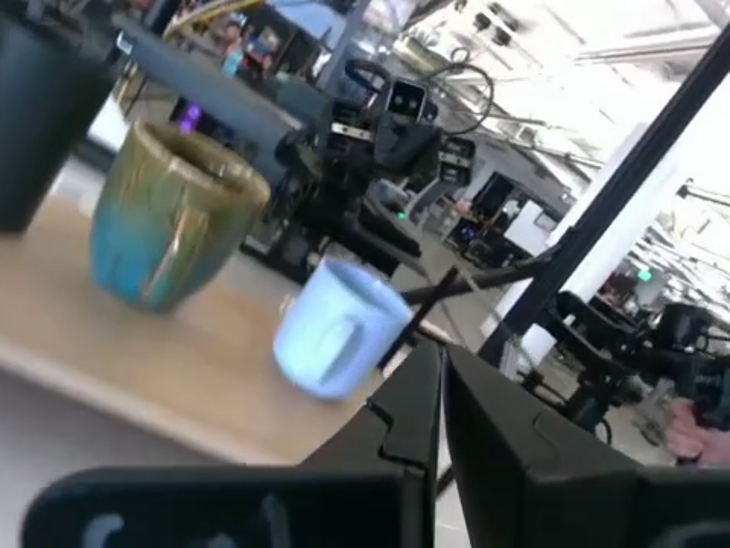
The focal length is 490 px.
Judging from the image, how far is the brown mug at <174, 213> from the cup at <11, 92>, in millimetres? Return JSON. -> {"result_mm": 105}
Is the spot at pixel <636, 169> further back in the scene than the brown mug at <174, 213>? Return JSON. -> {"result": true}
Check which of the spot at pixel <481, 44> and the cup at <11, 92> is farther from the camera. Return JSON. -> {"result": "spot at pixel <481, 44>"}
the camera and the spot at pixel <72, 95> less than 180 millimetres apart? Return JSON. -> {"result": false}
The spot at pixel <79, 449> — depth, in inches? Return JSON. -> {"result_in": 11.3}
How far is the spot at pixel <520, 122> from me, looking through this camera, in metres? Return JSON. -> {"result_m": 4.405}
